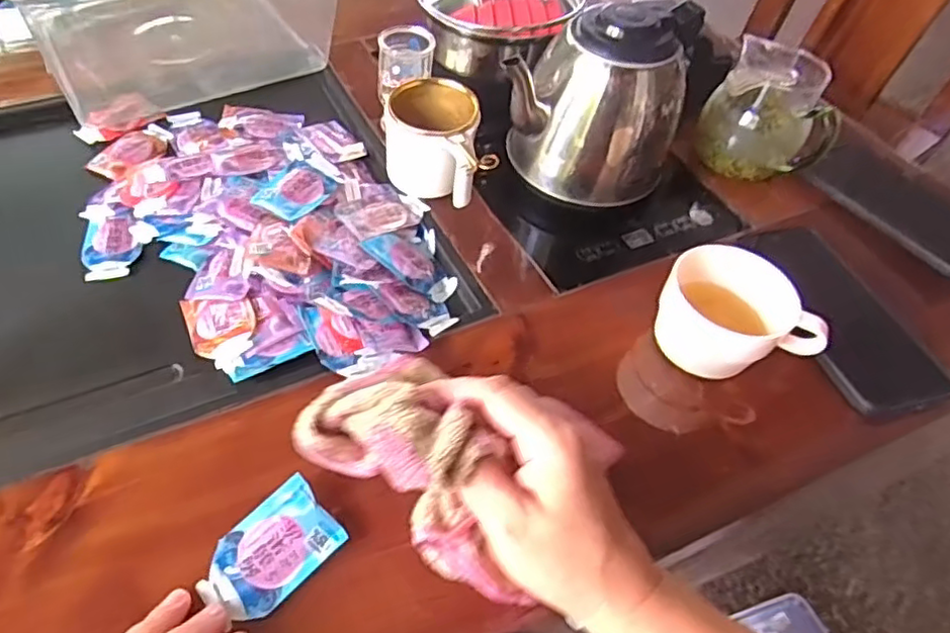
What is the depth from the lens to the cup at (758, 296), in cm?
45.0
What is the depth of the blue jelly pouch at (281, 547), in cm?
36.0
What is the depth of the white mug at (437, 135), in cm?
54.2
